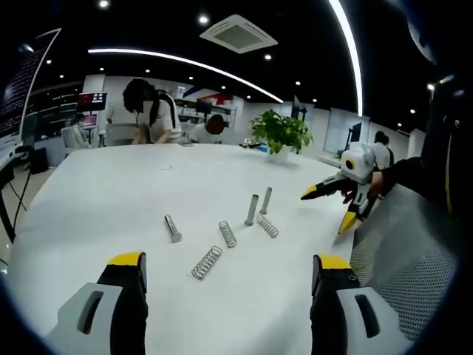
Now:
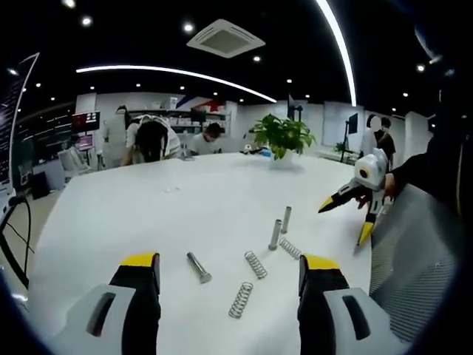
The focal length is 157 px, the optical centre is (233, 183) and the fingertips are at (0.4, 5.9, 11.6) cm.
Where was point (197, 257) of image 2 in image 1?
[173, 220]
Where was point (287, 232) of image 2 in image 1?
[267, 213]
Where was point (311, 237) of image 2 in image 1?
[291, 220]
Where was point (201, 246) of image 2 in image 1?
[179, 214]
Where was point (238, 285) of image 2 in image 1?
[207, 248]
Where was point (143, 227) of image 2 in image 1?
[132, 194]
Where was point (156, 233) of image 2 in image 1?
[142, 199]
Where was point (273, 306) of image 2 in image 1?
[238, 274]
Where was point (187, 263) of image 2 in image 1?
[163, 224]
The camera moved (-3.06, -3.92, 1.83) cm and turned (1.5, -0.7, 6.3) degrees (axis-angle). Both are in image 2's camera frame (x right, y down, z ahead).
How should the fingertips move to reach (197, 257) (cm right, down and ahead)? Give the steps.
Match in image 1: (173, 220)
Lens distortion: too large to triangulate
Depth by eye ≈ 23.1 cm
Right of the camera ≈ -5.9 cm
Down from the camera ≈ 12.0 cm
Offset = (right, down, depth) - fingertips = (-5.9, 12.0, 23.1) - (0.4, 5.9, 11.6) = (-6.3, 6.1, 11.5) cm
If I closed now, would that point be between the fingertips? no
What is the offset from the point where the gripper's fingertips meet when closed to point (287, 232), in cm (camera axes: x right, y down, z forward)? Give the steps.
Match in image 1: (267, 213)
Lens distortion: too large to triangulate
Depth by eye ≈ 31.0 cm
Right of the camera ≈ 11.5 cm
Down from the camera ≈ 10.4 cm
Offset = (right, down, depth) - fingertips = (11.5, 10.4, 31.0) - (0.4, 5.9, 11.6) = (11.1, 4.5, 19.4) cm
If I closed now, would that point be between the fingertips? no
